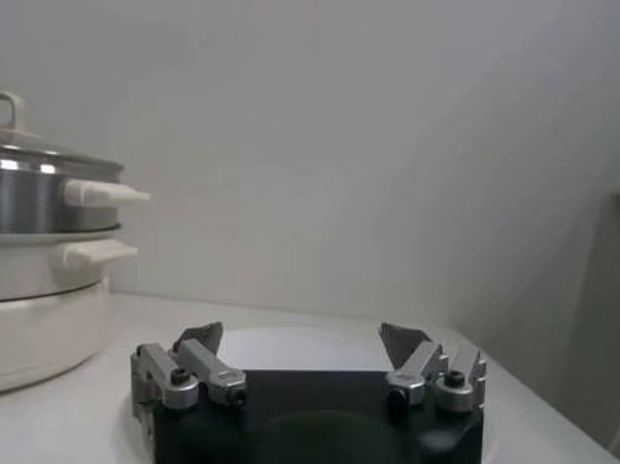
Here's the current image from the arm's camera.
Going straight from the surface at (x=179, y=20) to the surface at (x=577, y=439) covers eighty centimetres.
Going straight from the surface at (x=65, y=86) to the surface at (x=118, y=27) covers fourteen centimetres.
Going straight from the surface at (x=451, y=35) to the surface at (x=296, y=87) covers twenty-eight centimetres.
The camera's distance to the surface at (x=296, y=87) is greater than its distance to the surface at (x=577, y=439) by thirty-one centimetres.
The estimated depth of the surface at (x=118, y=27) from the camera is seventy-one centimetres.
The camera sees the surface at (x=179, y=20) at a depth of seventy-one centimetres.
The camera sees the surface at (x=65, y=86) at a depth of seventy-one centimetres.
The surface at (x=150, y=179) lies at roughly seventy-three centimetres from the camera.
